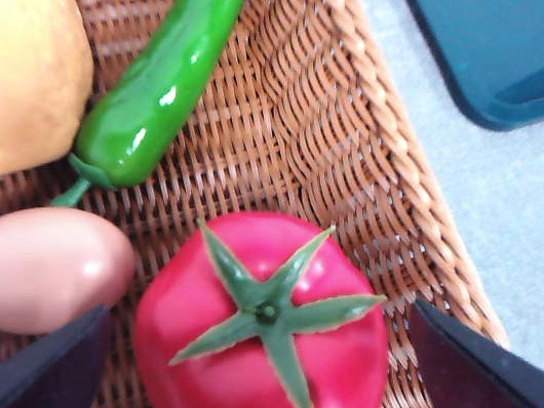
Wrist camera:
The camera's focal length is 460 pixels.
**Question:** In a horizontally flipped, selfie-style version of this photo, is the pale pink egg-shaped fruit near x=36, y=267 on the left or right?
**Answer:** right

**Question:** Would a small pan to the left move the pale pink egg-shaped fruit near x=36, y=267 closer to the edge of the picture?
**Answer:** no

